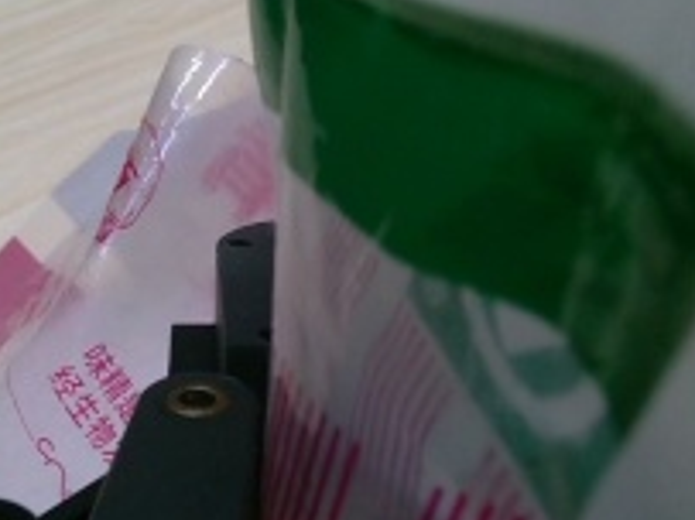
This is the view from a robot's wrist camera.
Could you estimate how far the surface at x=196, y=446 is from the camera?
The surface at x=196, y=446 sits about 6.8 centimetres away.
What's the distance from my viewpoint to the surface at x=224, y=511?
6.0 centimetres from the camera.
How far away does the surface at x=25, y=124 sit from the point where this was shot?
About 26.0 centimetres.
